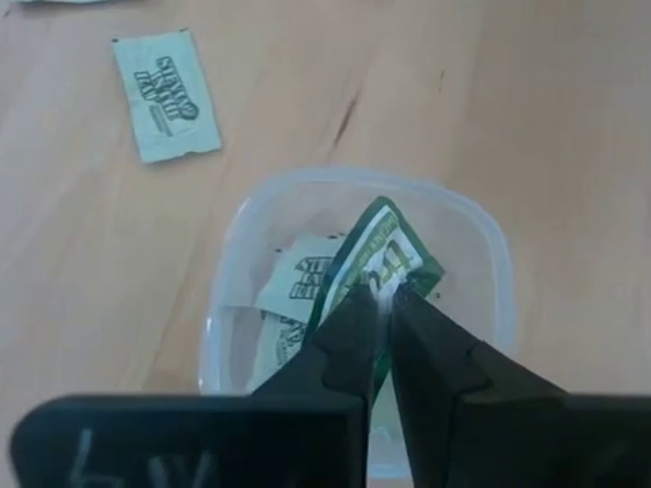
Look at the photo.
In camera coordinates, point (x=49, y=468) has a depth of 3 cm.
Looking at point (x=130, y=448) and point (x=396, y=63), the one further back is point (x=396, y=63).
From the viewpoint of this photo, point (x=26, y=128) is 18 cm away.
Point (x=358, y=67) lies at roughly 20 cm from the camera.
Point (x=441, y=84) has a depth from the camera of 20 cm.
